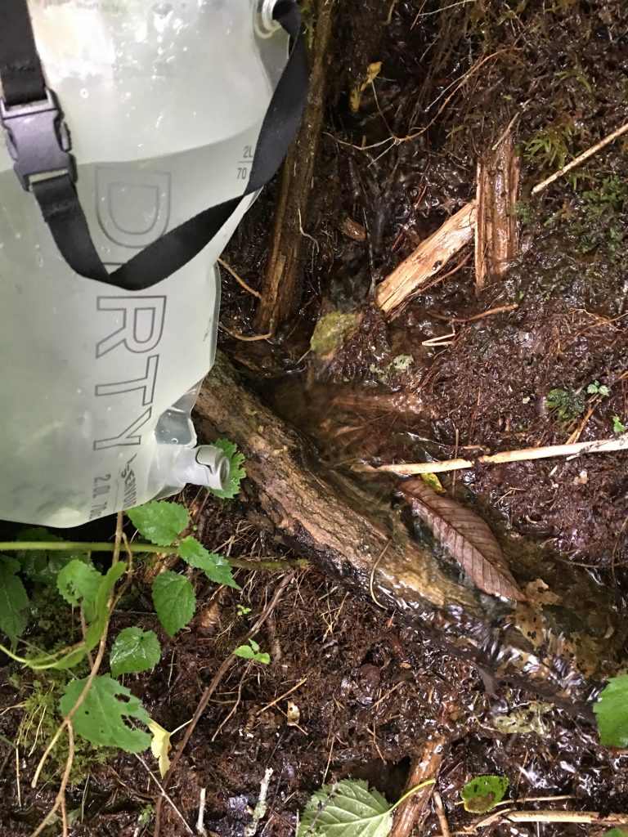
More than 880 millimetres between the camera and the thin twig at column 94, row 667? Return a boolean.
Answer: false
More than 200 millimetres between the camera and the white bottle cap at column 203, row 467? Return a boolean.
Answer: true
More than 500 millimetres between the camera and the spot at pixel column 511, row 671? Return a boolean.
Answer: false
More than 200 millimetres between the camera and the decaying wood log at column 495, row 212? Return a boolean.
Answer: true
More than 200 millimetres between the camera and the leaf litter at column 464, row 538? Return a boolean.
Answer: true
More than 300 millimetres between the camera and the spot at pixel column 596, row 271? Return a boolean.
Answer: true
